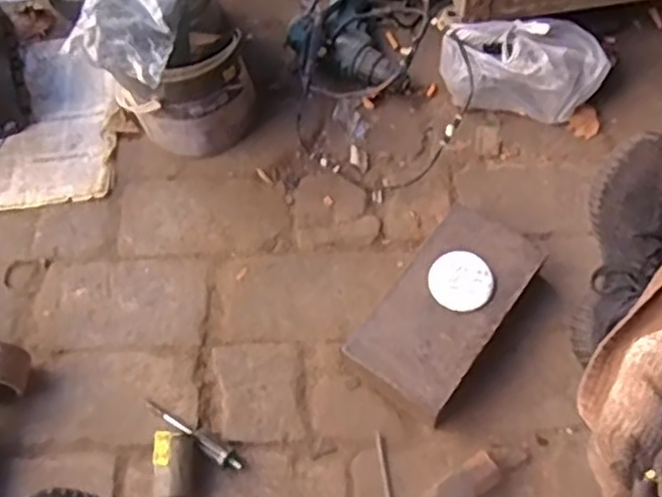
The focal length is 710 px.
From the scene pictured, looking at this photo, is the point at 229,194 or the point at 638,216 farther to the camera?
the point at 229,194

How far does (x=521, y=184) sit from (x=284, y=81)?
13.68 inches

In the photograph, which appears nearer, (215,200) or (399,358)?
(399,358)

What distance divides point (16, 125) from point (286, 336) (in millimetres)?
471

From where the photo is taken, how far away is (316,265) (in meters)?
0.844

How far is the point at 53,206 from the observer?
2.958 feet

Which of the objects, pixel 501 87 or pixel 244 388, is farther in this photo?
pixel 501 87

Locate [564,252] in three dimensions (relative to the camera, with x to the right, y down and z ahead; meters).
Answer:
(0.276, 0.004, 0.833)

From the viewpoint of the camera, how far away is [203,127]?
0.870 meters

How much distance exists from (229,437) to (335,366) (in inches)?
5.36

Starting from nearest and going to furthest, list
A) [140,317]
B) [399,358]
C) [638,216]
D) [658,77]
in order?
[638,216]
[399,358]
[140,317]
[658,77]

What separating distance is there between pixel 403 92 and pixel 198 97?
27.6 cm

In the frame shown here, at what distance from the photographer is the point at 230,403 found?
30.60 inches

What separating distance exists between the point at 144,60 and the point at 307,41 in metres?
0.265

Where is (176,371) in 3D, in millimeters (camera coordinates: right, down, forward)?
(-172, 137, 797)

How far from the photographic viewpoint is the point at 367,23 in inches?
38.19

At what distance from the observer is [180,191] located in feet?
2.956

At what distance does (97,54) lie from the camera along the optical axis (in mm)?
730

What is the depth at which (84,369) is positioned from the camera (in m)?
0.810

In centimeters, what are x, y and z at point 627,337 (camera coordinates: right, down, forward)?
(25.9, 7.7, 61.5)

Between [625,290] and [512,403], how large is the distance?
19.2 centimetres

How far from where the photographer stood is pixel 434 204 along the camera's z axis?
0.872 m

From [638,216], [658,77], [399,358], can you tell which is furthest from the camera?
[658,77]
